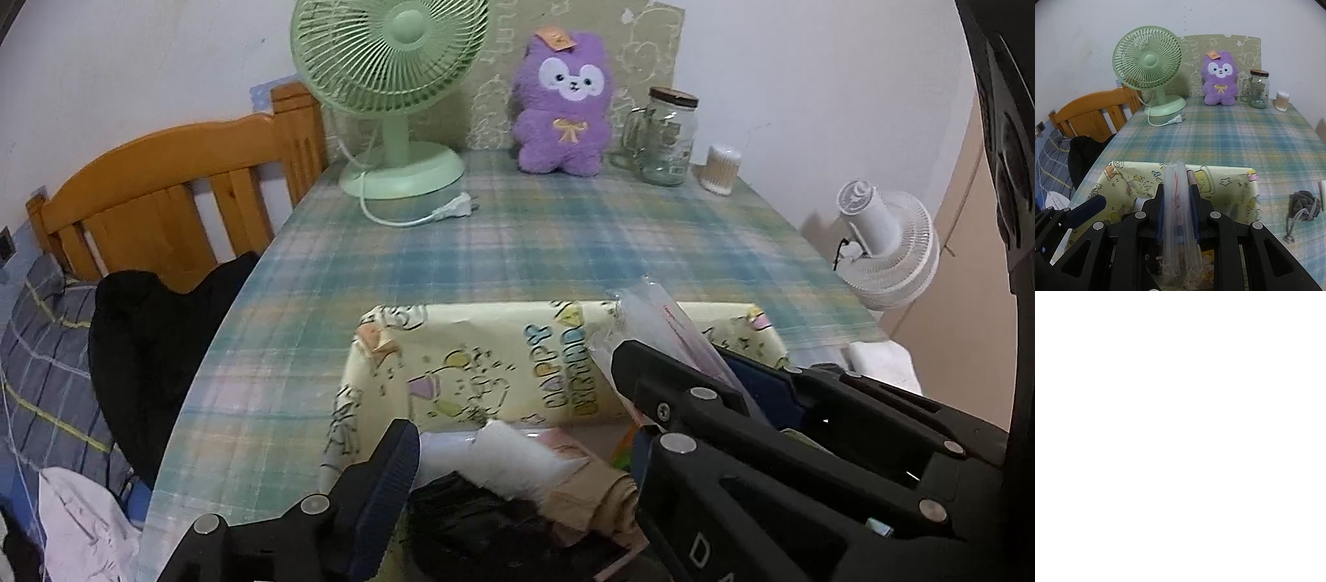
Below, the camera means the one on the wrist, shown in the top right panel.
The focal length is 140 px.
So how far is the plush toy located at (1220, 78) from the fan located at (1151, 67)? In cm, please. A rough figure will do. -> approx. 24 cm
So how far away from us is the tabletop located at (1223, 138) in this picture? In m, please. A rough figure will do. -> approx. 0.34 m
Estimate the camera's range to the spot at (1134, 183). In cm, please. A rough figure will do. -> approx. 20 cm
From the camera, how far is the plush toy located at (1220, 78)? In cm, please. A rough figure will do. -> approx. 44 cm
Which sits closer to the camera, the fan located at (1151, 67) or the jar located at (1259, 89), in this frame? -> the fan
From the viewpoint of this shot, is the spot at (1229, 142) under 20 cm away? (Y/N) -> N
